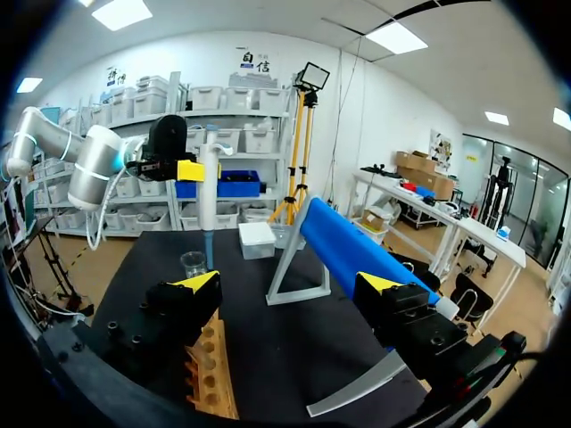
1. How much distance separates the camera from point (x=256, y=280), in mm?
485
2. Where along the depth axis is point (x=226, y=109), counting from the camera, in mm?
1561
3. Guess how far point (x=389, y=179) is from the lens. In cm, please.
192.1
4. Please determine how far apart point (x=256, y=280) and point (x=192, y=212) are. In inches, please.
70.7
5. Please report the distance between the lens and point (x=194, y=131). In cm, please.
140.0
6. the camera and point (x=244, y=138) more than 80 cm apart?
Yes.
